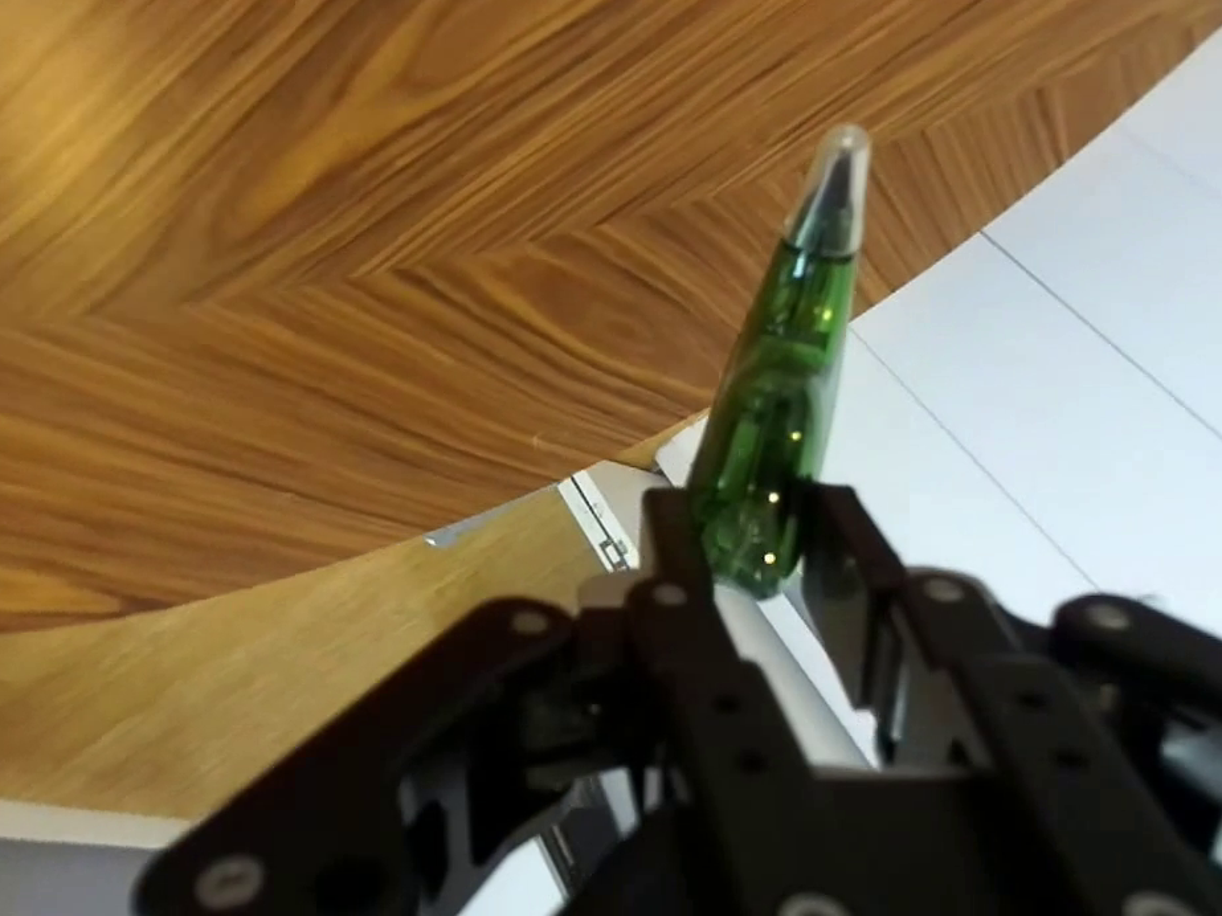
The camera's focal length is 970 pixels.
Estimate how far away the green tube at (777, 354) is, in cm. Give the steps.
Real size ≈ 1.8 cm
Endpoints: (735, 344), (838, 370)
Size in the image = √((838 − 735)² + (370 − 344)²) = 106 px
Depth = focal length × real size / size in the image = 970 × 1.8 / 106 = 16.5 cm
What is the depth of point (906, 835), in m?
0.088
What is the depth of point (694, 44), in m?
0.344
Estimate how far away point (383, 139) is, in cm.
31.6
